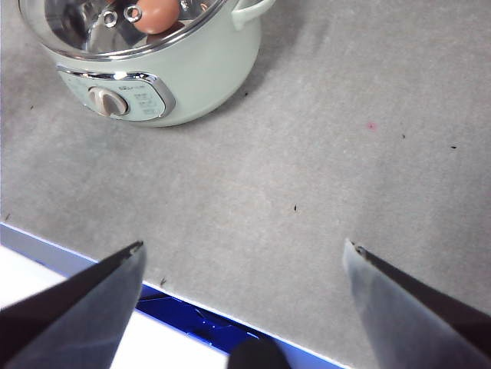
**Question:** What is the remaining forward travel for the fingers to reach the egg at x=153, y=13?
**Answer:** Around 30.7 centimetres forward.

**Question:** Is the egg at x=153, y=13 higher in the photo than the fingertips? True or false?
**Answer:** True.

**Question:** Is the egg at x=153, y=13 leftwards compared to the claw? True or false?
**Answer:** True

